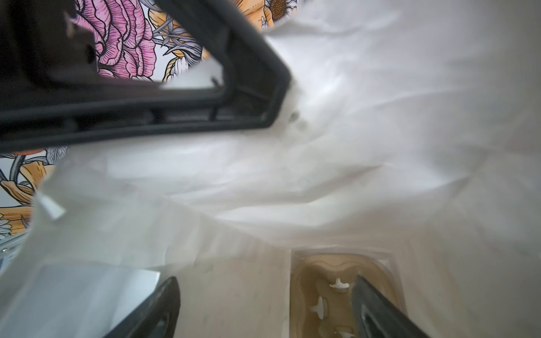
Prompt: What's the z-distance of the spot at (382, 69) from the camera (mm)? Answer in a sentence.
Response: The depth of the spot at (382, 69) is 52 millimetres.

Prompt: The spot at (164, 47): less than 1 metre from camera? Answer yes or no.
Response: Yes

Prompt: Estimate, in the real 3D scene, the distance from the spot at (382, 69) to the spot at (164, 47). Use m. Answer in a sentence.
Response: Taking depth into account, the spot at (382, 69) and the spot at (164, 47) are 0.507 metres apart.

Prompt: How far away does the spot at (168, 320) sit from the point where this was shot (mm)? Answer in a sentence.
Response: In this image, the depth of the spot at (168, 320) is roughly 82 millimetres.

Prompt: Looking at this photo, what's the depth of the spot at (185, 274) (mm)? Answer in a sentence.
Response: From the lens, the spot at (185, 274) is about 112 millimetres away.

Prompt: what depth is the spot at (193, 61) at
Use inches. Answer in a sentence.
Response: From where the picture was taken, the spot at (193, 61) is about 18.2 inches away.

